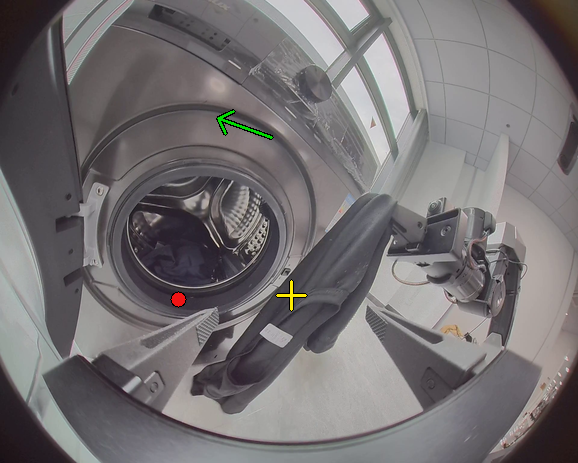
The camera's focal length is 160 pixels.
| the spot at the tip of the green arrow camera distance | 15.8 centimeters |
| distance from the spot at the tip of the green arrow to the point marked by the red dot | 35.3 centimeters |
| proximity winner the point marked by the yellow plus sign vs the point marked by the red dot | the point marked by the yellow plus sign |
